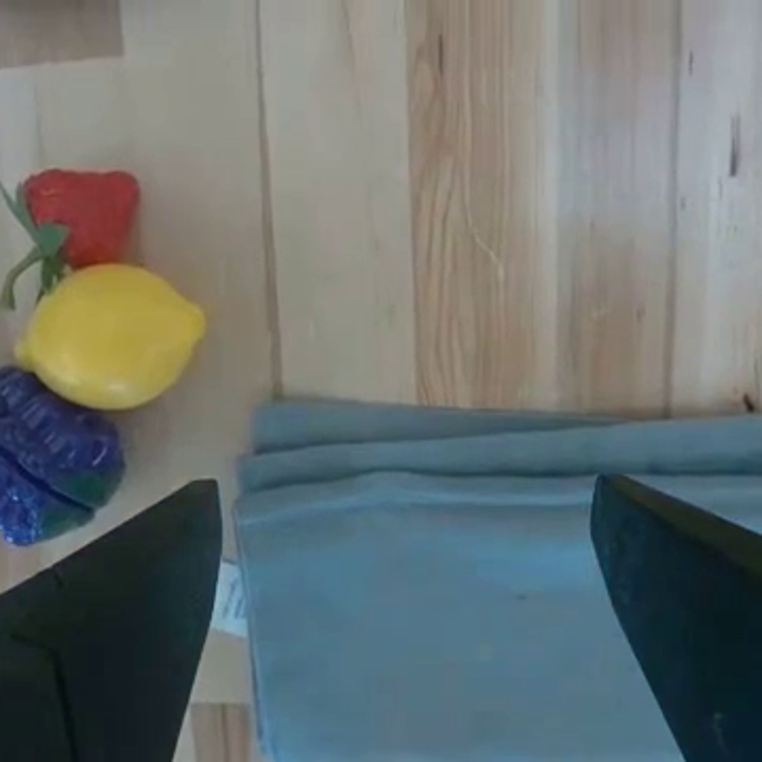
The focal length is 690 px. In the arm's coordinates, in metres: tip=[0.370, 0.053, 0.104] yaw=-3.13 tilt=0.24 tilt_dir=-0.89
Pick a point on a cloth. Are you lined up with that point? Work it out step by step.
Cloth: at (490, 583)
Spot straight below the gripper: (430, 381)
Error right in the image ≈ 0.020 m
Error up in the image ≈ -0.063 m
Image right, in the arm's axes = (cos(yaw), sin(yaw)) = (cos(-3.13), sin(-3.13)) = (-1.000, -0.012)
Image up, in the arm's axes = (-sin(yaw), cos(yaw)) = (0.012, -1.000)
Move = error right × image right + error up × image up = 0.020 × (-1.000, -0.012) + (-0.063) × (0.012, -1.000) = (-0.021, 0.063) m
Goal = tip + move = (0.370, 0.053) + (-0.021, 0.063) = (0.349, 0.116) m
Distance to move = √((-0.021)² + 0.063²) = 0.066 m
Lined up (within 0.02 m)? 0.066 ≥ 0.02, so no
